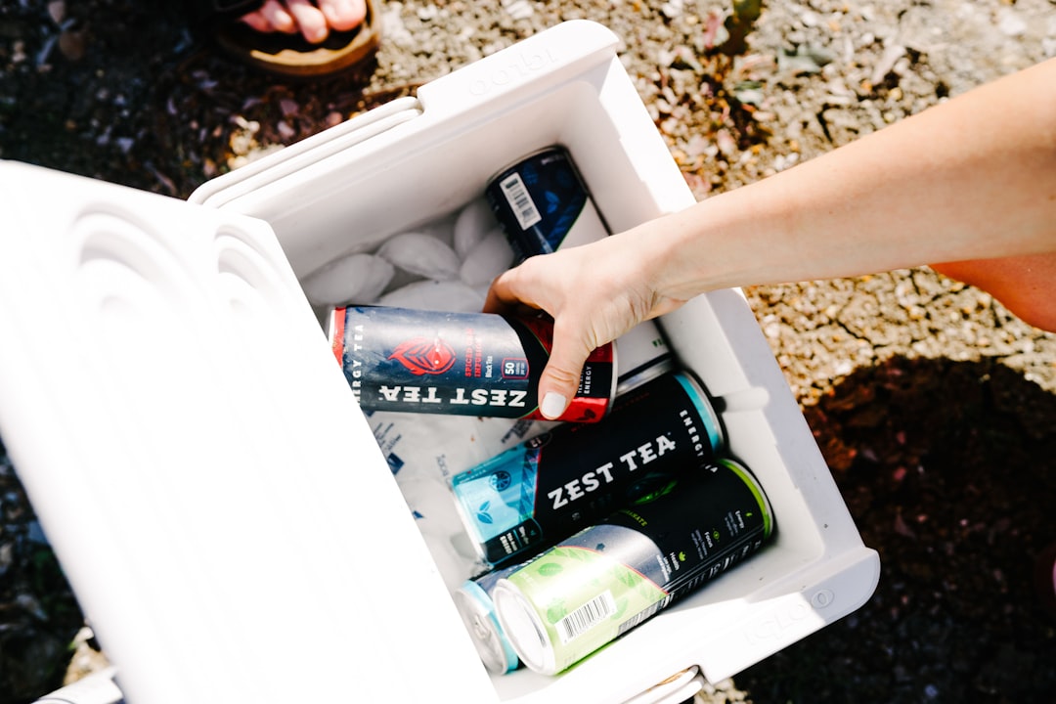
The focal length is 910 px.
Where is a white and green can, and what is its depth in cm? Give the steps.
Location: (631, 566)
Edges: (508, 638), (762, 488)
Size in pixels = sqrt((762 - 508)^2 + (638 - 488)^2) = 295 px
True size: about 15.0 cm
Distance from the camera = focal length * true size / size in pixels = 910 * 15.0 / 295 = 46.3 cm
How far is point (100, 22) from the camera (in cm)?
63.9
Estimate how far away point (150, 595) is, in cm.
29.3
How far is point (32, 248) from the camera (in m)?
0.293
